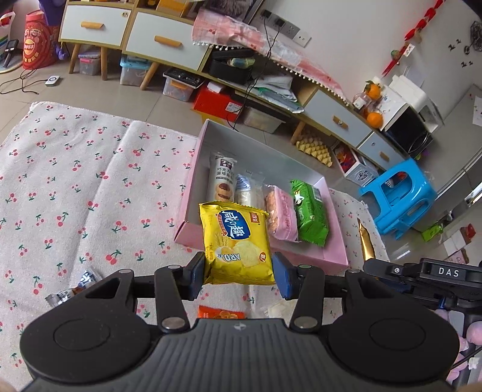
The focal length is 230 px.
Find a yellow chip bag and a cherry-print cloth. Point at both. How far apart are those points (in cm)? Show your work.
Yellow chip bag: at (236, 243), depth: about 14.1 cm
Cherry-print cloth: at (76, 180), depth: about 21.5 cm
Difference in the image plane: about 19.9 cm
Depth difference = 21.5 - 14.1 = 7.4 cm
Total distance = sqrt(difference in the image plane^2 + depth difference^2) = sqrt(19.9^2 + 7.4^2) = 21.2 cm
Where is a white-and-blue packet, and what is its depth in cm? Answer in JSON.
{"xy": [246, 191], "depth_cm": 30.6}
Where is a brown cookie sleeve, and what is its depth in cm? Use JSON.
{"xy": [222, 180], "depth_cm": 28.3}
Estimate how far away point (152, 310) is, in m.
0.185
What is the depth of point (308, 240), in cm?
32.6
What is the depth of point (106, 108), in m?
0.748
